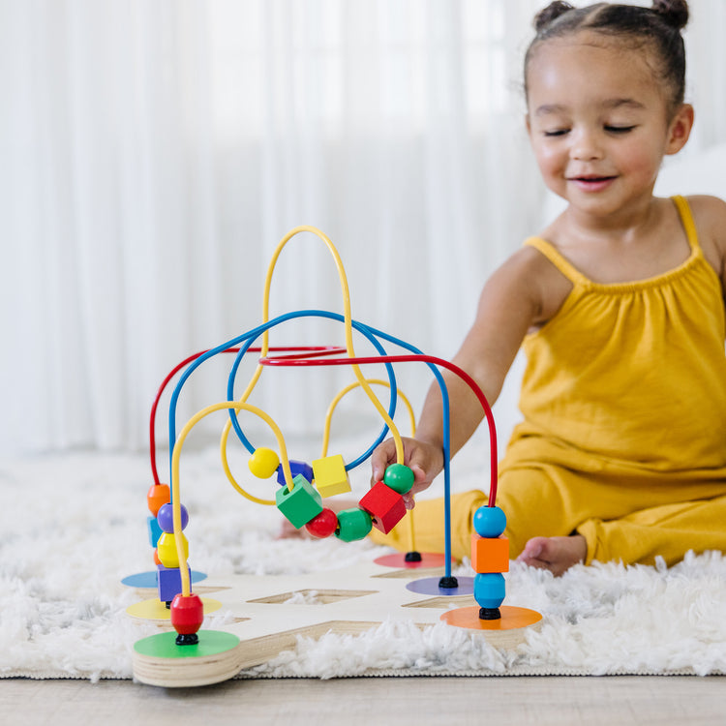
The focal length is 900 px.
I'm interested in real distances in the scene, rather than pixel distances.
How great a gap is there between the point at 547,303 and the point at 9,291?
1508 mm

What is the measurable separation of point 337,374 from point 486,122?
0.67 metres

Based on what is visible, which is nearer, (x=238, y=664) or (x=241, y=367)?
(x=238, y=664)

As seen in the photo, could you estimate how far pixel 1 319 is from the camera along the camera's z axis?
7.00 ft

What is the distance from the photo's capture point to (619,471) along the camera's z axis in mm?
1021

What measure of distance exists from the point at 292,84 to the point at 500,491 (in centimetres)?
130

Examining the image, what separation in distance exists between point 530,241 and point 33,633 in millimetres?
718

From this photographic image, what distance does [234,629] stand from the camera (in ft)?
2.24

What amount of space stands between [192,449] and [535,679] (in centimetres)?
153

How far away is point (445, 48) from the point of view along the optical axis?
1973mm

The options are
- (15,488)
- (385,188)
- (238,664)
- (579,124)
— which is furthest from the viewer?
(385,188)

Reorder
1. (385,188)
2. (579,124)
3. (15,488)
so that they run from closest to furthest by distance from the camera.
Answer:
(579,124) → (15,488) → (385,188)

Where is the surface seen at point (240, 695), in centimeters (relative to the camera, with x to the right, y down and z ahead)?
(-8, 22, 60)

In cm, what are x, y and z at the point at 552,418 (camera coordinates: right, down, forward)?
(23, 7, 108)

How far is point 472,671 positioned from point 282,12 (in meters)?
1.72

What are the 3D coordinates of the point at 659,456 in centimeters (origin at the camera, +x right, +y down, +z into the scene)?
(34, 11, 103)

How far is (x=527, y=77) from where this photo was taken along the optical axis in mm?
1060

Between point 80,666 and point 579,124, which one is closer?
point 80,666

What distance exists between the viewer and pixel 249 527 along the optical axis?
1.13 meters

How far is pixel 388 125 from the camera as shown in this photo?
203cm

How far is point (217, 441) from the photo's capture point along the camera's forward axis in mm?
2135

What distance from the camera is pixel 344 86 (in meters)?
2.02

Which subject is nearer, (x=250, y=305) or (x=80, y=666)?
(x=80, y=666)
